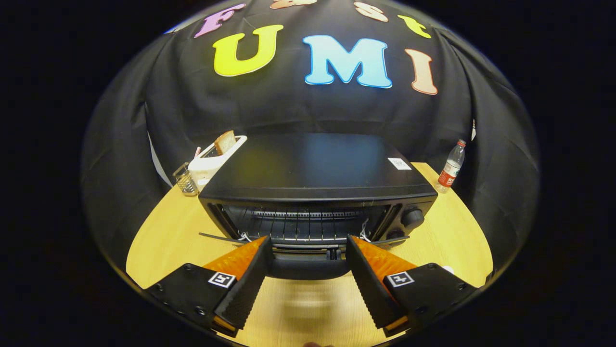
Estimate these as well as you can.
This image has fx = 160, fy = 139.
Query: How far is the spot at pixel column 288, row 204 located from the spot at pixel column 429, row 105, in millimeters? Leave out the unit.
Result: 823
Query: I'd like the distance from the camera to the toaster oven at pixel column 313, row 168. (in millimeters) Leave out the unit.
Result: 216
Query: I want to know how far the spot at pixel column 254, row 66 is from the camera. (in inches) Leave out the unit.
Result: 16.6
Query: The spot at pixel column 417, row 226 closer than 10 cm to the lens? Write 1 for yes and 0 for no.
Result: 0
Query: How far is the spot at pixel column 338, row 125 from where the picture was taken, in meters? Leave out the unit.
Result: 0.598
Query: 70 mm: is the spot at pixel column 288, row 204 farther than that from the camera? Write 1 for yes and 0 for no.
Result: 1
